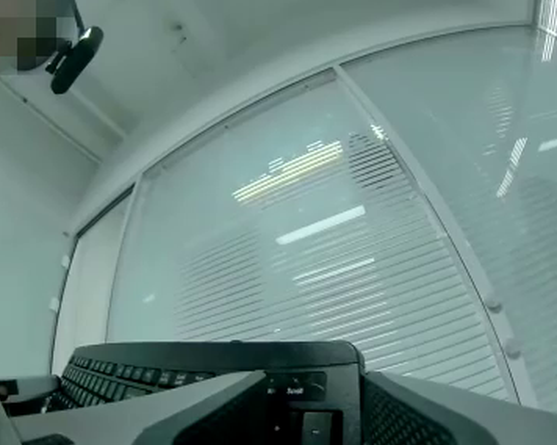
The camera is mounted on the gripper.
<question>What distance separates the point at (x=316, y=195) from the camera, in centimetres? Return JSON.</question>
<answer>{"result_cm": 67.9}</answer>
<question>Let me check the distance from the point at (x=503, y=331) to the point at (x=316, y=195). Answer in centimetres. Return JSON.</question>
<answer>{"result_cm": 56.1}</answer>
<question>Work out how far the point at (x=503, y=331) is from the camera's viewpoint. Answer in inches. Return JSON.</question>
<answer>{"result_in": 11.0}</answer>
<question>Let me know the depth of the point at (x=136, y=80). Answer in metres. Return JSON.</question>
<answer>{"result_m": 1.844}</answer>
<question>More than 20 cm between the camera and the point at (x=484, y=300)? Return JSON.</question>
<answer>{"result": true}</answer>
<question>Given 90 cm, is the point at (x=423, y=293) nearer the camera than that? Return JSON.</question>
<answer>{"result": true}</answer>
